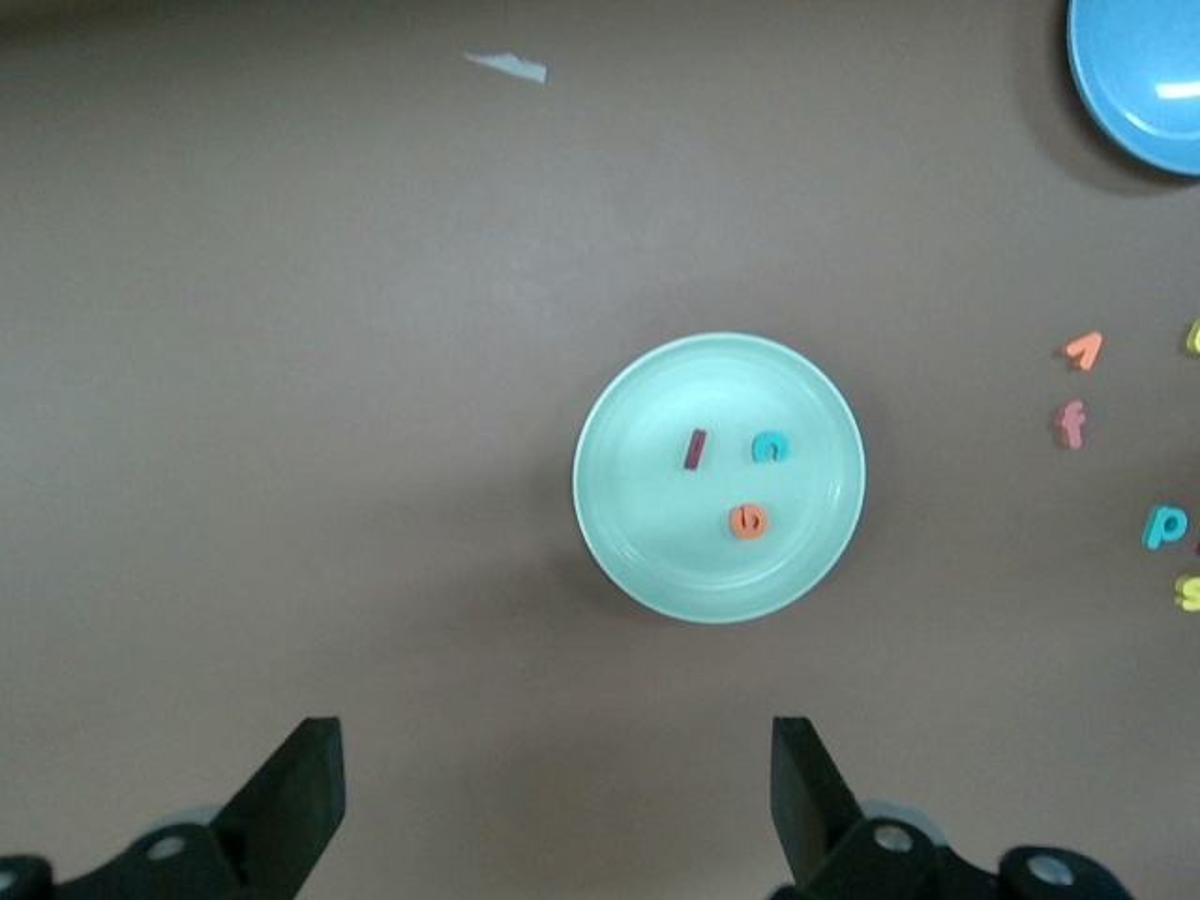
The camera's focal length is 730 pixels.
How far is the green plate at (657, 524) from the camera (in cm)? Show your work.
Physical span ≈ 19.6 cm
Edges: (574, 478), (865, 478)
Span in pixels = 865 - 574 = 291 px
Distance = focal length × physical span / span in pixels = 730 × 19.6 / 291 = 49.2 cm
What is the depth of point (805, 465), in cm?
50.3
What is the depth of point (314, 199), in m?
0.474
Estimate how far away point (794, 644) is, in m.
0.532
